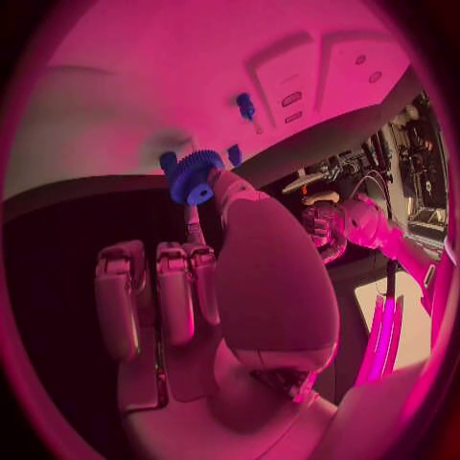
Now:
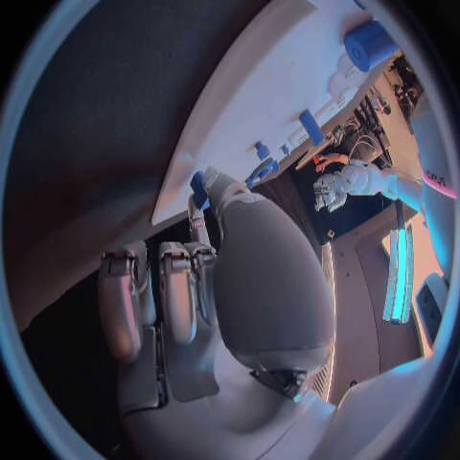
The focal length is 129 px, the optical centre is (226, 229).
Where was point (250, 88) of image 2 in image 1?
out of view
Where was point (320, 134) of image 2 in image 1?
moved
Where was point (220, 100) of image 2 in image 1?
out of view
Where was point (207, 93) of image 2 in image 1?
out of view
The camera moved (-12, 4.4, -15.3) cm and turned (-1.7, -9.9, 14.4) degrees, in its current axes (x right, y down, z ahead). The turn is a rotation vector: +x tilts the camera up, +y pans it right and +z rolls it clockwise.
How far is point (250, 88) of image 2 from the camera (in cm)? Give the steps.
In image 1: out of view, so can't triangulate
Depth: about 5.6 cm
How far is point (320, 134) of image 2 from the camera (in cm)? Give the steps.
In image 1: it moved, so can't triangulate
Depth: about 11.2 cm
